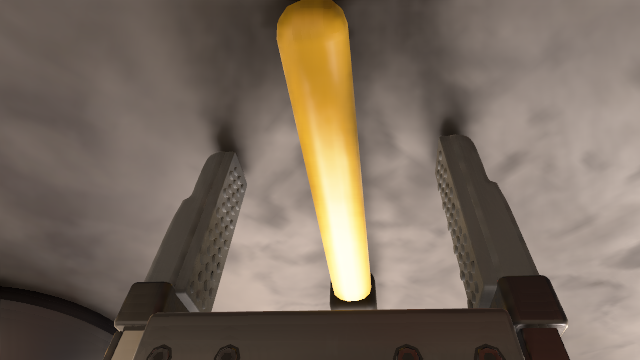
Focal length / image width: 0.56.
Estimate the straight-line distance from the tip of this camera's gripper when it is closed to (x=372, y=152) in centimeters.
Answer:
1.3

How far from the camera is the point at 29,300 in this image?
20.8 cm

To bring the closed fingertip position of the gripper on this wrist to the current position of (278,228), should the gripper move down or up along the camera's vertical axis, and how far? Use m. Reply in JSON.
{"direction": "down", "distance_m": 0.028}

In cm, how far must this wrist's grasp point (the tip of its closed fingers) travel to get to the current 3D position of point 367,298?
7.3

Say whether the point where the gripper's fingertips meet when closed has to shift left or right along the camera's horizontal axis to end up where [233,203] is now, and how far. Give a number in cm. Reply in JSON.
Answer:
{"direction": "left", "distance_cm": 3.5}

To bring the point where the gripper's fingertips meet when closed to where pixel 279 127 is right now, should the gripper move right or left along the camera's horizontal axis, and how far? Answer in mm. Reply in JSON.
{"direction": "left", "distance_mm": 19}

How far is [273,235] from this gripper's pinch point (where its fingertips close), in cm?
5.5

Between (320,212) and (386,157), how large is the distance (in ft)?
0.101

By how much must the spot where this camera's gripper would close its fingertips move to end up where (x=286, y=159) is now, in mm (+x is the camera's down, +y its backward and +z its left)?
(-1, -5, 18)

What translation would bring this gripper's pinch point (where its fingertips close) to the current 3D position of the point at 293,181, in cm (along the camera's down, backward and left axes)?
(0.7, -1.2, 1.6)

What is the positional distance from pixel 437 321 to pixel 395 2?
0.255 ft

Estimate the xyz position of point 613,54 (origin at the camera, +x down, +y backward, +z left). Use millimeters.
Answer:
(-35, -102, -82)

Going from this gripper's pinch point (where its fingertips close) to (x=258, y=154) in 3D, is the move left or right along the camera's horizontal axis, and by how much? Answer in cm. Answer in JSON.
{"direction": "left", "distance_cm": 2.8}

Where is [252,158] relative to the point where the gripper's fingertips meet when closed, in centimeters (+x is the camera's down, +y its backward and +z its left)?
(-0.1, -0.5, 3.1)

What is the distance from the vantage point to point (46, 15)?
103mm

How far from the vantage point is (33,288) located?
0.213 m

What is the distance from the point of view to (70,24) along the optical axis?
104 mm

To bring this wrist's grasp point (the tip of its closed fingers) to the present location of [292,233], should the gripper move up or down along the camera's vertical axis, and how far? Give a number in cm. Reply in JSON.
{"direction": "down", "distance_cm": 3.1}

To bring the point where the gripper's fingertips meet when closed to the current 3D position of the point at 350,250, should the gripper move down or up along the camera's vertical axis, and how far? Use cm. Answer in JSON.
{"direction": "down", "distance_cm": 3.4}

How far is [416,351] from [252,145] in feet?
0.296
